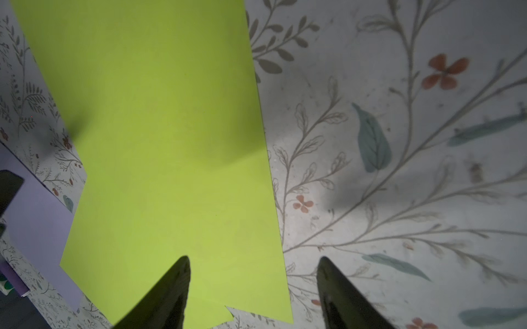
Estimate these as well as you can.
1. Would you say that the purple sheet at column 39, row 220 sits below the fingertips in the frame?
No.
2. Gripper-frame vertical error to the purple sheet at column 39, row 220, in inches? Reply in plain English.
Move the gripper 4.8 inches down.
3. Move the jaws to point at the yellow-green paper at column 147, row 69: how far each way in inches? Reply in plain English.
It needs 3.1 inches left and 3.3 inches up.
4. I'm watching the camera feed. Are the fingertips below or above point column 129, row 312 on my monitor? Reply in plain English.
In the photo, the fingertips are above point column 129, row 312.
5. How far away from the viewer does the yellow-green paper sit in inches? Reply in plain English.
The camera is 5.2 inches from the yellow-green paper.
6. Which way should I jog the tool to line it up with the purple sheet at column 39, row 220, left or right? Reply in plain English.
The answer is left.
